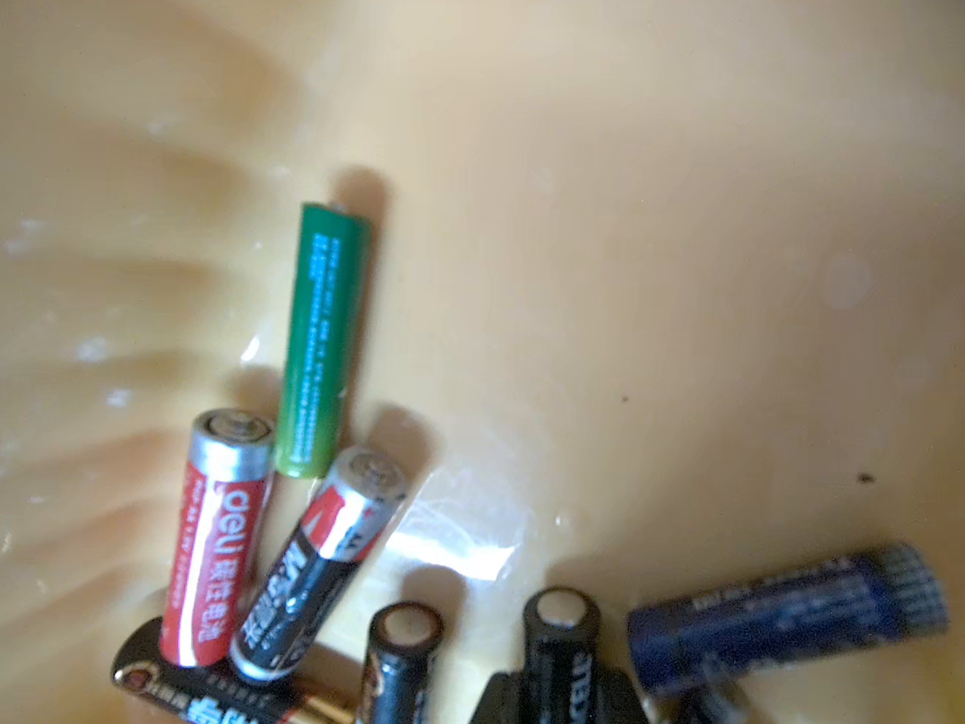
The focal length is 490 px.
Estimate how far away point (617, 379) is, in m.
0.08
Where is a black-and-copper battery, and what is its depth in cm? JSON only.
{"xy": [555, 710], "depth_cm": 8.2}
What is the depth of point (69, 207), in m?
0.06
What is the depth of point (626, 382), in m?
0.08
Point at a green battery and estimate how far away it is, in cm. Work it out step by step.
Position in the image: (322, 337)
Endpoints: (307, 479), (338, 211)
Size in the image = √((338 − 307)² + (479 − 211)²) = 270 px
Physical size ≈ 4.2 cm
Depth = focal length × physical size ÷ size in the image = 490 × 4.2 ÷ 270 = 7.6 cm
